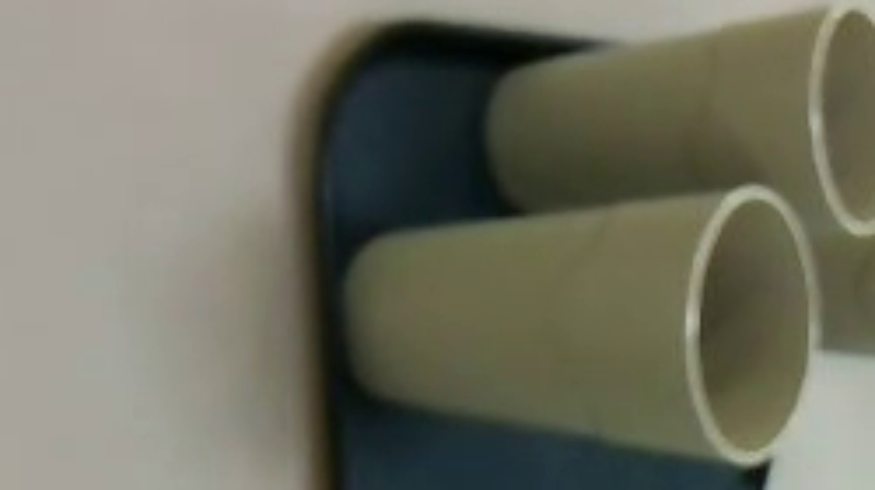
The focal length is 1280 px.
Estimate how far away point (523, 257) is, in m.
0.414
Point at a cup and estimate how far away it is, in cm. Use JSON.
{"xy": [649, 323], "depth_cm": 37.1}
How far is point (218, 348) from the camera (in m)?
0.432
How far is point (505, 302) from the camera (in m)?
0.412
